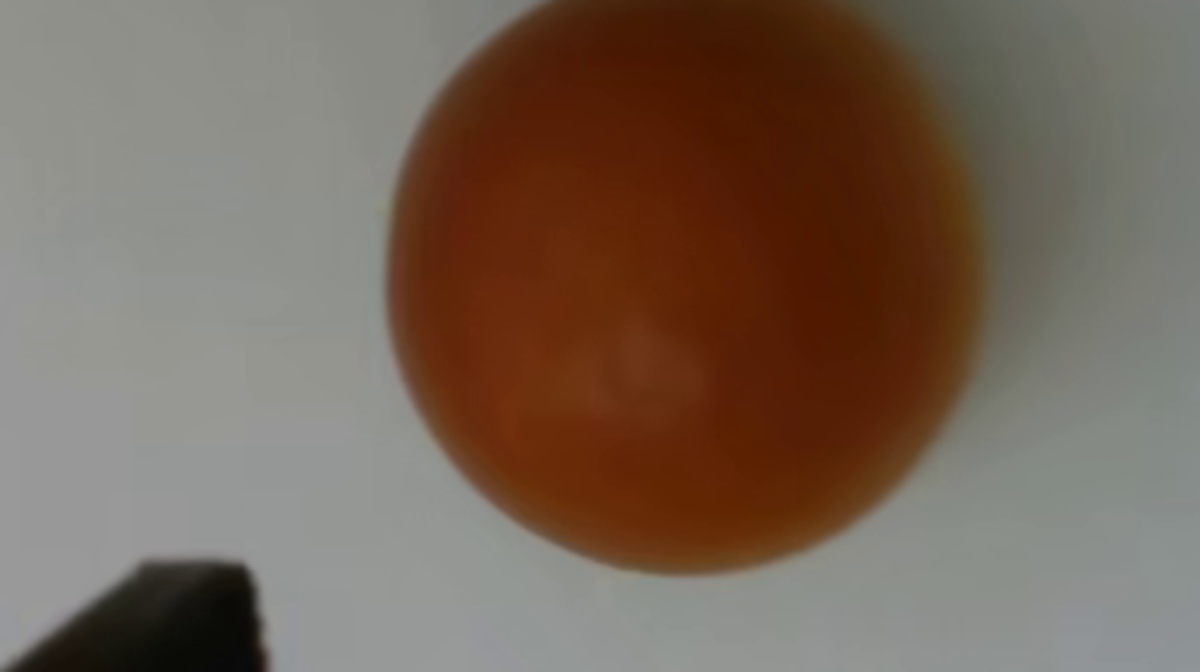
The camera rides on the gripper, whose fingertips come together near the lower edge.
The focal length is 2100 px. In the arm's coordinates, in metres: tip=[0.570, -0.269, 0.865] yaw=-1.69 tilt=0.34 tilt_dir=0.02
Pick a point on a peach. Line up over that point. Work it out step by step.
Peach: pixel (680, 264)
Where the gripper would land: (1002, 301)
Gap right in the picture ≈ -0.033 m
Gap up in the picture ≈ 0.011 m
Picture right, in the arm's axes = (cos(yaw), sin(yaw)) = (cos(-1.69), sin(-1.69)) = (-0.119, -0.993)
Picture up, in the arm's axes = (-sin(yaw), cos(yaw)) = (0.993, -0.119)
Move = gap right × picture right + gap up × picture up = -0.033 × (-0.119, -0.993) + 0.011 × (0.993, -0.119) = (0.015, 0.031) m
Goal = tip + move = (0.570, -0.269) + (0.015, 0.031) = (0.585, -0.238) m
Length of the move = √(0.015² + 0.031²) = 0.034 m
Lined up to begin with (within 0.02 m)? 0.034 ≥ 0.02, so no
